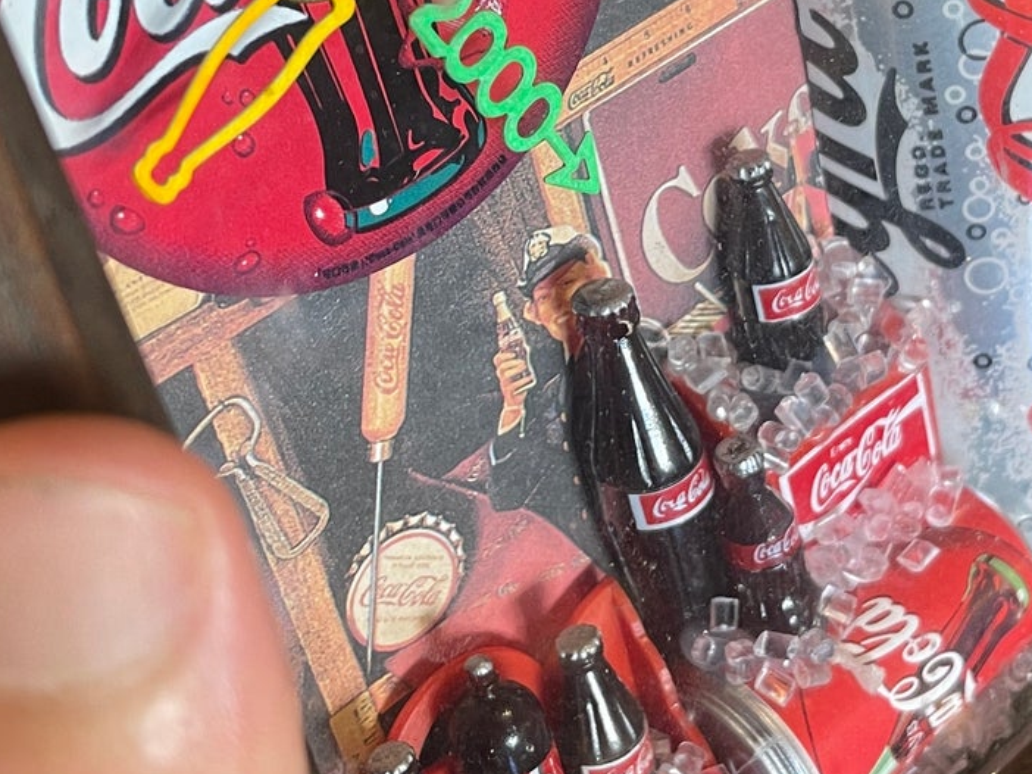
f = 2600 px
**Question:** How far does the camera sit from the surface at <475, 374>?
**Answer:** 17.7 cm.

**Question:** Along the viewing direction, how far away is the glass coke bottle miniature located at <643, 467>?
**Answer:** Somewhere near 18.7 cm.

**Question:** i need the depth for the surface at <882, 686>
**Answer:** The surface at <882, 686> sits about 19.9 cm away.

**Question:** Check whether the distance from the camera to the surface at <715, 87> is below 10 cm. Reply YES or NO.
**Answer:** NO

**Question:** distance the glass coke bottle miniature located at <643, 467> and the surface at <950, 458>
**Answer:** I get 3.5 cm.

